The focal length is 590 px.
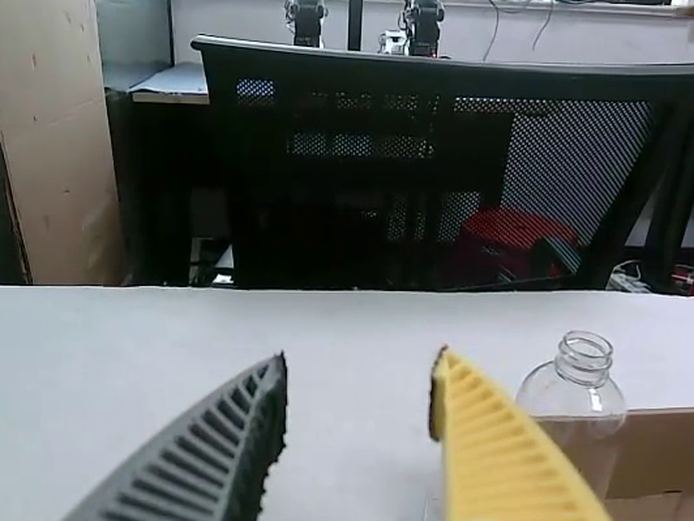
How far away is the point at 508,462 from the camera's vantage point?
0.325ft

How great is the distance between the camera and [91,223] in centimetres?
122.7

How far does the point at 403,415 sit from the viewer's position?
1.155ft

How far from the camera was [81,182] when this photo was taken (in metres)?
1.177

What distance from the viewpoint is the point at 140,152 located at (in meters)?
1.520

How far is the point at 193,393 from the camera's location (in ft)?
1.181

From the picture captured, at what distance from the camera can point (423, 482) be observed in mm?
306

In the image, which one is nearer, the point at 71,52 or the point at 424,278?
the point at 424,278

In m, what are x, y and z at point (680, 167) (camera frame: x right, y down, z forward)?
(1.141, -0.318, 2.035)

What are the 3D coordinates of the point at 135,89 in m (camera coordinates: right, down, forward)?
(-0.545, -0.439, 1.492)

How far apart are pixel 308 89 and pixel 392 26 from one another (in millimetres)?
1547

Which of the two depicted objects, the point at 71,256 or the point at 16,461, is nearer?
the point at 16,461

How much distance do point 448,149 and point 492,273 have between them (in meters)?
0.188

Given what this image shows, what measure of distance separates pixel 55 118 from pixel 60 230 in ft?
0.676

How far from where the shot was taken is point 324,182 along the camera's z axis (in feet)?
1.966

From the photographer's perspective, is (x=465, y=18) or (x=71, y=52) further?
(x=465, y=18)

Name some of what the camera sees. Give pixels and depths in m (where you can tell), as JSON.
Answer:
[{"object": "black mesh chair", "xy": [465, 166]}, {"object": "capless bottle", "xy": [583, 396], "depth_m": 0.220}, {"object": "box", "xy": [680, 447], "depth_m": 0.288}]

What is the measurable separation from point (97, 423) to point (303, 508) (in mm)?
131
